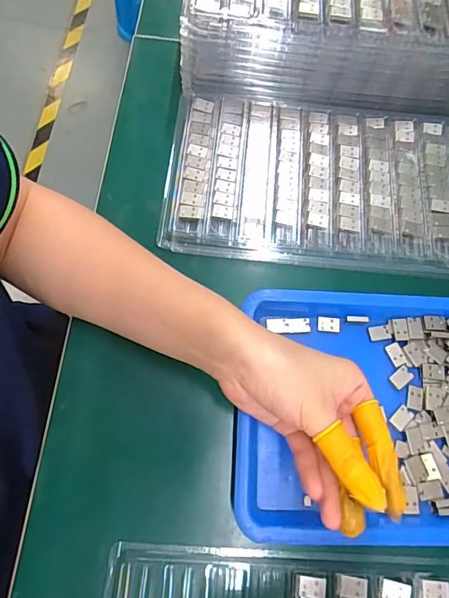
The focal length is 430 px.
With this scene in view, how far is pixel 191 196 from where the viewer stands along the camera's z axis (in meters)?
0.375

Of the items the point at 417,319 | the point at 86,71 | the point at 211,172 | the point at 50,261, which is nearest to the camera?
the point at 50,261

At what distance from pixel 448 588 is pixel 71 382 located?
11.91 inches

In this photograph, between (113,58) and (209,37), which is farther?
(113,58)

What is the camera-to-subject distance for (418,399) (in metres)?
0.336

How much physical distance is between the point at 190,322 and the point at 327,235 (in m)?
0.166

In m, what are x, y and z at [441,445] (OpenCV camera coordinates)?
(0.164, 0.111, 0.326)

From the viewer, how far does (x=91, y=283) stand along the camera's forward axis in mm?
306

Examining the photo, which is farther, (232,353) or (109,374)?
(109,374)

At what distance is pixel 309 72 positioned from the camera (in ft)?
1.238

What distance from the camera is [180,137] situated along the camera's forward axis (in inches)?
15.84

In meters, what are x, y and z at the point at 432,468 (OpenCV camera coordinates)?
(0.154, 0.125, 0.321)

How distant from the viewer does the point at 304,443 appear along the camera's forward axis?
0.923ft

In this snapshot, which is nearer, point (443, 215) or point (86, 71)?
point (443, 215)

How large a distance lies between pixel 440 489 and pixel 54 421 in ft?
0.940

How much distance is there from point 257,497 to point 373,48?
0.374 metres

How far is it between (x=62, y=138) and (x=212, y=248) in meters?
1.181

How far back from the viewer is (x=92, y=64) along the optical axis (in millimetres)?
1381

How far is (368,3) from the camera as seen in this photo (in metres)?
0.358

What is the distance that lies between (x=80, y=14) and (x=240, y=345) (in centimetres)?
165.7

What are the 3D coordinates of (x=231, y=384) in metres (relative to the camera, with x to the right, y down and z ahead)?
(0.005, 0.054, 0.280)

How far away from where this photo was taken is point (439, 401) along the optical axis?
0.332 metres

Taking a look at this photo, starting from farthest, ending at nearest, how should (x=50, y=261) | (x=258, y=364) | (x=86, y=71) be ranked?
(x=86, y=71) > (x=50, y=261) > (x=258, y=364)
